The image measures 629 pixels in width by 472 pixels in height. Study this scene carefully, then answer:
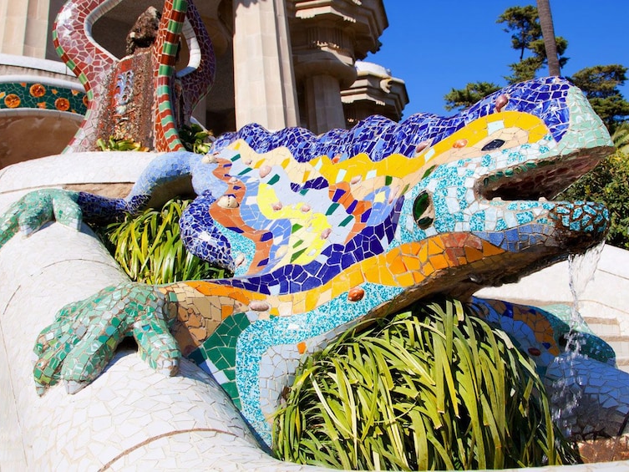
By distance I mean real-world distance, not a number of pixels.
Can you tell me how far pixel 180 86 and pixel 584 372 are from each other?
417 centimetres

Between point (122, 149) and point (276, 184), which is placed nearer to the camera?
point (276, 184)

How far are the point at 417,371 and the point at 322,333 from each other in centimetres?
44

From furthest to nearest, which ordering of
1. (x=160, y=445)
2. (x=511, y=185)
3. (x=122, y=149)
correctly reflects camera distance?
(x=122, y=149) > (x=511, y=185) > (x=160, y=445)

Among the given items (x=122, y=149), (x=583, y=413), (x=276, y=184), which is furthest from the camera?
(x=122, y=149)

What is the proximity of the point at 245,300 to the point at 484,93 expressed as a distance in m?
27.6

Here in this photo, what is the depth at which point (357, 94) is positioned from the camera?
748 inches

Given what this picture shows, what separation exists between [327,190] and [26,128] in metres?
6.38

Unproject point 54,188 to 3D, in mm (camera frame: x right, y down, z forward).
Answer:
(-1481, -272, 3995)

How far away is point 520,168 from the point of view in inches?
86.5

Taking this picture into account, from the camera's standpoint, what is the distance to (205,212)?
3459 millimetres

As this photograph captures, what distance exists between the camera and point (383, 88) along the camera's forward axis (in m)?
19.5

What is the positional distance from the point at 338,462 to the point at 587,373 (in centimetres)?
131

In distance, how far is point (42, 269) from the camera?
3.14m

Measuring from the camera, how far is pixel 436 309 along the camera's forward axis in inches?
99.4

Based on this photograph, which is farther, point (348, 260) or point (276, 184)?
point (276, 184)

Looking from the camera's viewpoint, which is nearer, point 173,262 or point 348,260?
point 348,260

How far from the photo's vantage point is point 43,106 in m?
8.16

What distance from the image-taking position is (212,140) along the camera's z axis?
6.53 metres

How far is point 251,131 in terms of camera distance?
149 inches

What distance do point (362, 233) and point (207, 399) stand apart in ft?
2.87

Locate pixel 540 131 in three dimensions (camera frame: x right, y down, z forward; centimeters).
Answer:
(75, -34, 221)

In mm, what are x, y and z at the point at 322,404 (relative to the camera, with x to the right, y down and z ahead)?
(29, 572, 2317)
